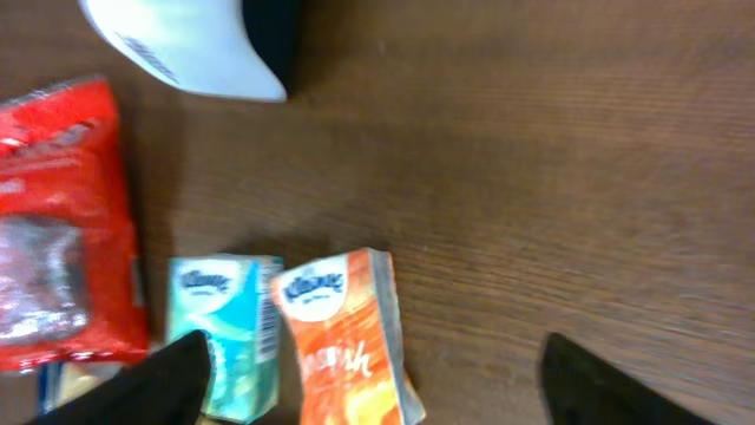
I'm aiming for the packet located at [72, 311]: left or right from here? Left.
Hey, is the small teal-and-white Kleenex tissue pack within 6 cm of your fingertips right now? No.
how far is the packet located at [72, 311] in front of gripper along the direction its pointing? 9.1 cm.
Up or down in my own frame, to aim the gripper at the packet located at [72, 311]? Down.
